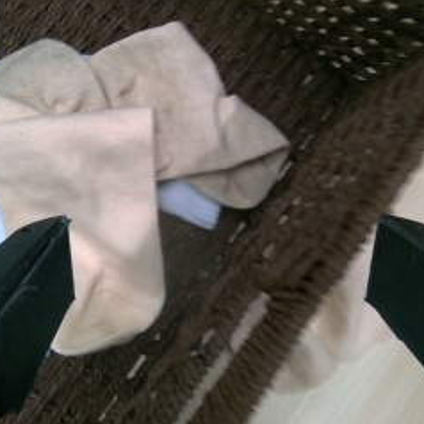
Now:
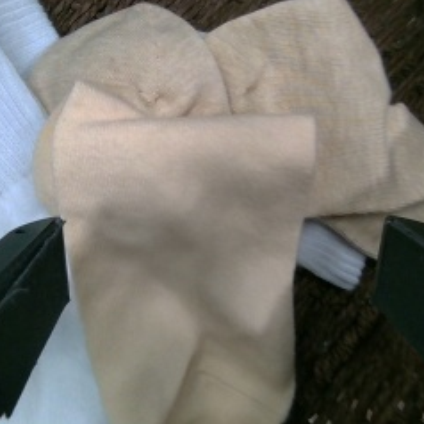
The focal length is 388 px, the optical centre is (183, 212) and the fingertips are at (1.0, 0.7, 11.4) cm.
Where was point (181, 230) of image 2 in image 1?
[73, 187]
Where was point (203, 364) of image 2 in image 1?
[105, 285]
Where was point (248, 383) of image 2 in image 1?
[134, 294]
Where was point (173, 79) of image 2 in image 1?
[64, 89]
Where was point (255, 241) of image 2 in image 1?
[125, 192]
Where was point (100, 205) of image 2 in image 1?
[17, 174]
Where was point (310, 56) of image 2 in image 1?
[162, 67]
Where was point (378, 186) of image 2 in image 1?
[214, 152]
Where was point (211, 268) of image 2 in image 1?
[96, 212]
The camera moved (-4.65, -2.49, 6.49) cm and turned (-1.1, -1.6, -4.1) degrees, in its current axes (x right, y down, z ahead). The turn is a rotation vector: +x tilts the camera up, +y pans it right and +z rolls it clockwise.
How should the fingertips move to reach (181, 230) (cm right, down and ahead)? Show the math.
Match in image 1: (73, 187)
Lens distortion: small
Without the rotation = (73, 187) rotated by (1.1, 1.6, 4.1) degrees = (87, 172)
Shift in x = 87 − 181 = -94 px
Pixels from centre = 87 − 183 = -96 px
Depth = (focal length × move right − pixels from centre × move ahead) / shift = (388 × (-4.65) − (-96) × 6.49) / (-94) = (-1804.2 − (-623.04)) / (-94) = -1181.16 / (-94) = 12.6 cm
Right of the camera = (x − centre x) × depth / focal length = (181 − 183) × 12.6 / 388 = -0.1 cm
Down from the camera = (y − centre y) × depth / focal length = (230 − 212) × 12.6 / 388 = 0.6 cm
From the fingertips = (right, down, depth) − fingertips = (-0.1, 0.6, 12.6) − (1.0, 0.7, 11.4) = (-1.1, -0.1, 1.2) cm
Between the fingers? maybe
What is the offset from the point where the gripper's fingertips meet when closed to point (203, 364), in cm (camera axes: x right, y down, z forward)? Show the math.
Match in image 1: (105, 285)
Lens distortion: small
Without the rotation = (105, 285) rotated by (1.1, 1.6, 4.1) degrees = (112, 272)
Shift in y = 272 − 364 = -92 px
Pixels from centre = 272 − 212 = 60 px
Depth = (focal length × move down − pixels from centre × move ahead) / shift = (388 × (-2.49) − 60 × 6.49) / (-92) = (-966.12 − 389.4) / (-92) = -1355.52 / (-92) = 14.7 cm
Right of the camera = (x − centre x) × depth / focal length = (203 − 183) × 14.7 / 388 = 0.8 cm
Down from the camera = (y − centre y) × depth / focal length = (364 − 212) × 14.7 / 388 = 5.8 cm
From the fingertips = (right, down, depth) − fingertips = (0.8, 5.8, 14.7) − (1.0, 0.7, 11.4) = (-0.2, 5.1, 3.3) cm
Between the fingers? no
